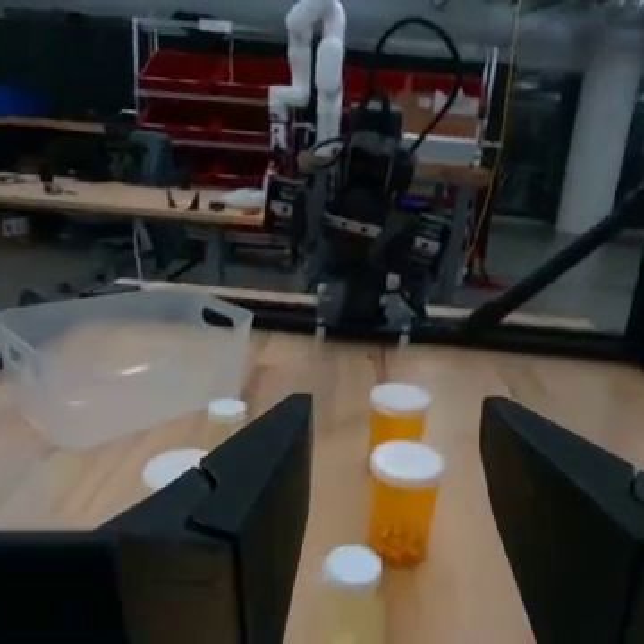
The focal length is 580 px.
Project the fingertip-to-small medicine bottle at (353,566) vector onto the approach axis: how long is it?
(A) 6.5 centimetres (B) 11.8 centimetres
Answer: (B) 11.8 centimetres
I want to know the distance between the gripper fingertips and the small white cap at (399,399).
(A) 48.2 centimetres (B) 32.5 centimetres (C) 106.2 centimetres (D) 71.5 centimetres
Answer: (B) 32.5 centimetres
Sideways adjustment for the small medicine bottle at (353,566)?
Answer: left: 1.1 centimetres
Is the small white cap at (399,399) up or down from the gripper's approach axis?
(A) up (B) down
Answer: (B) down
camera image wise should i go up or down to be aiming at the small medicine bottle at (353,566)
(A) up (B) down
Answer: (B) down
